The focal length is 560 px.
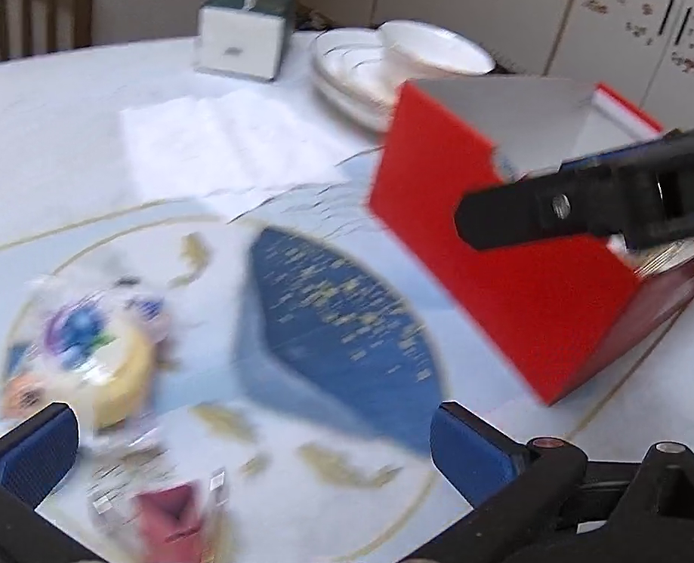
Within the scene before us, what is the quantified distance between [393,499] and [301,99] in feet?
1.337

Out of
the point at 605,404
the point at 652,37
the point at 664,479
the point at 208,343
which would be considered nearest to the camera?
the point at 664,479

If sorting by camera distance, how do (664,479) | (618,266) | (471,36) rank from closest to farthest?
(664,479) < (618,266) < (471,36)

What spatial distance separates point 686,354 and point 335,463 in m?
0.323

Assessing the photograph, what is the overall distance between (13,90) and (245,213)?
0.938 feet

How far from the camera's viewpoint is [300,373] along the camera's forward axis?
306mm

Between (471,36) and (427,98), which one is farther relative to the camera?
(471,36)

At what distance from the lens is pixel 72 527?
210 millimetres

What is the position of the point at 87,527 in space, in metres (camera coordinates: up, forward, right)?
(-0.109, 0.212, -0.110)

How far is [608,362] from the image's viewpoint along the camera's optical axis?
14.24 inches

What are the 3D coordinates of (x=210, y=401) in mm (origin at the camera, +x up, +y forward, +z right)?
(-62, 277, -68)

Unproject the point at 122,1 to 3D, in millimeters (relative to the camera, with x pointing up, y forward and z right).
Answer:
(640, 1099, -488)

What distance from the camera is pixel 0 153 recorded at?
1.248 ft

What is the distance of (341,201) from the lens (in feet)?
1.421

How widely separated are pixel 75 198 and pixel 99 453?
0.202 metres

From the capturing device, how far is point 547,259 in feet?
1.008

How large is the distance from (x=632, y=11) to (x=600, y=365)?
1.865 m

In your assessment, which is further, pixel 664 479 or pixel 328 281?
pixel 328 281

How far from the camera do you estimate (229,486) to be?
0.247m

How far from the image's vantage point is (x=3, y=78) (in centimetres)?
46.7

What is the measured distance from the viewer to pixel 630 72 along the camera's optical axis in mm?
1751

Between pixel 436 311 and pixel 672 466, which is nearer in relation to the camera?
pixel 672 466

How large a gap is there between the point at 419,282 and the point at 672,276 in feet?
0.560
